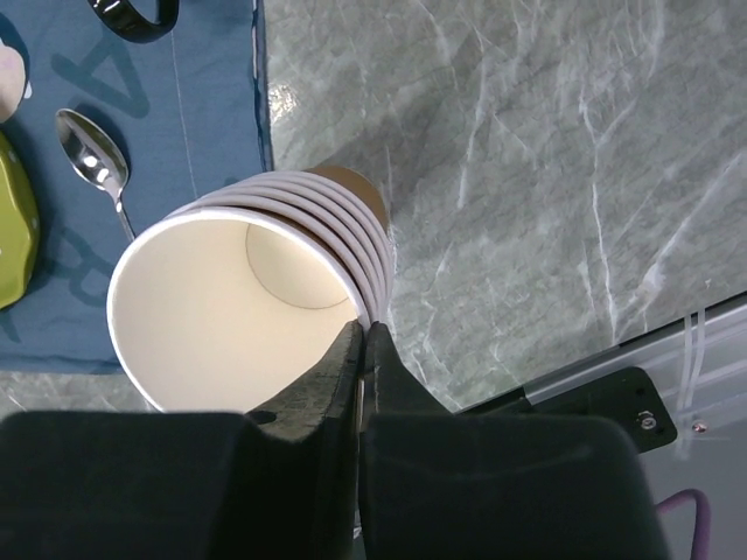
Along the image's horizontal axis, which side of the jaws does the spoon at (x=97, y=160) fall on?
Left
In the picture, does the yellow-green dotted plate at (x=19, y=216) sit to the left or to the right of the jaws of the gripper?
Left
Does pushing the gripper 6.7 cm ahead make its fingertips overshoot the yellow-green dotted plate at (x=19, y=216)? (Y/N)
N
